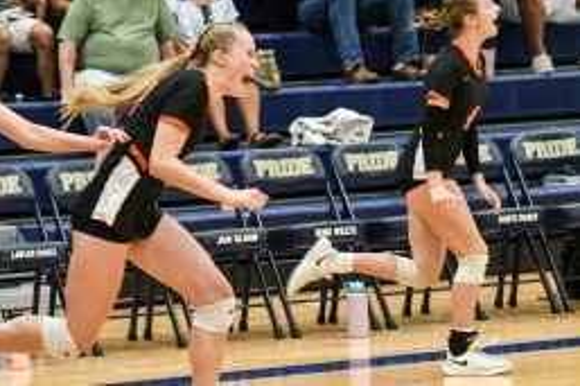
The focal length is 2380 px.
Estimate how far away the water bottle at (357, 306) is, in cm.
1387.5
